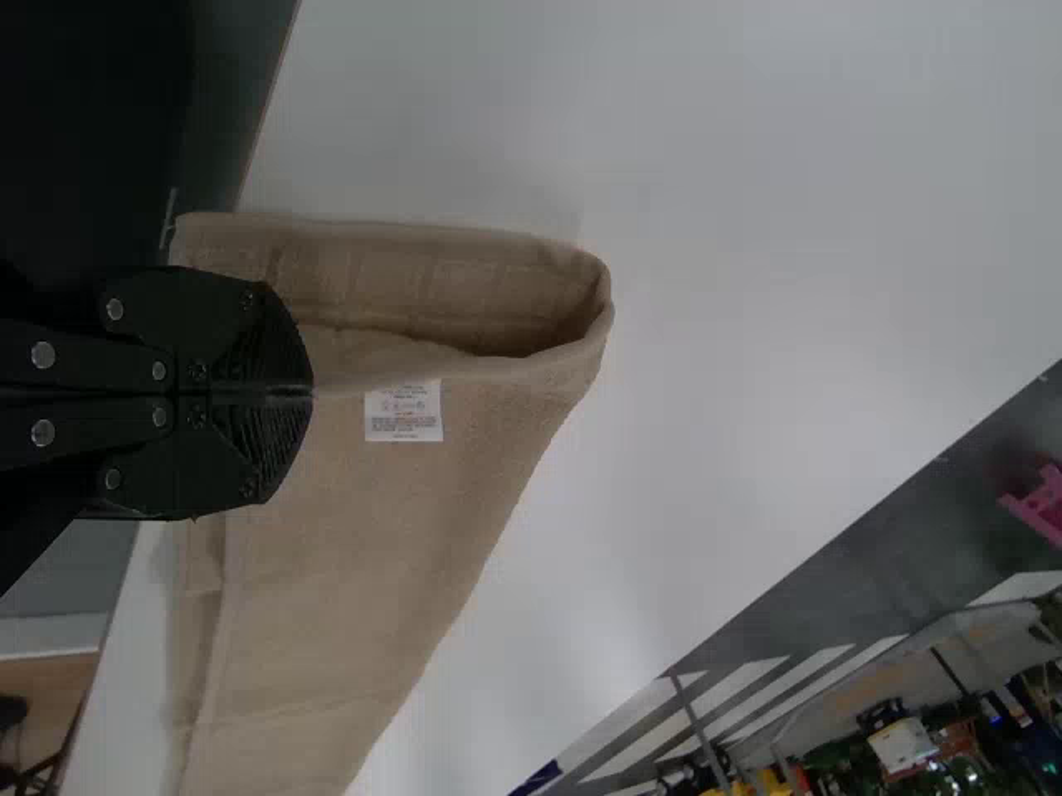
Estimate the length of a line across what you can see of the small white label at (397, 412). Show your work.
Physical size ≈ 3.6 cm
Edges: (364, 412), (440, 412)
Size in the image = 440 - 364 = 76 px
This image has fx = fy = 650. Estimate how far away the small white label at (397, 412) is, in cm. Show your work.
Distance from the camera = focal length * physical size / size in the image = 650 * 3.6 / 76 = 30.8 cm
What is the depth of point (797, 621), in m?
4.13
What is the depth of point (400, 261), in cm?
26.2
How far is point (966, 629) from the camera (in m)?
6.09
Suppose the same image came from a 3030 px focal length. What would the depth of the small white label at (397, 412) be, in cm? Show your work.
Distance from the camera = focal length * physical size / size in the image = 3030 * 3.6 / 76 = 143.5 cm
